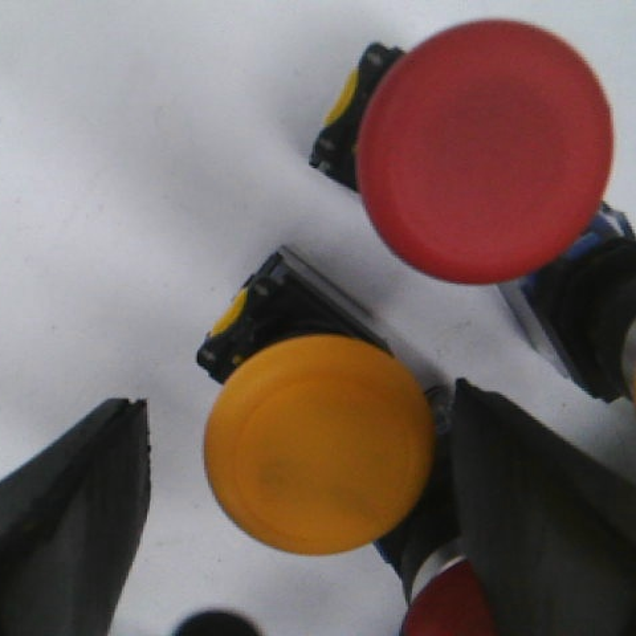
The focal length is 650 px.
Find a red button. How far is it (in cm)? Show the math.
Pixel: (485, 146)
Opposite edges: (357, 151), (611, 151)
Size in the image = 611 − 357 = 254 px
Actual size ≈ 3.8 cm
Depth = focal length × actual size / size in the image = 650 × 3.8 / 254 = 9.7 cm
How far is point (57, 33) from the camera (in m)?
0.16
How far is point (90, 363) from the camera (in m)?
0.18
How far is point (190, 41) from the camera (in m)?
0.16
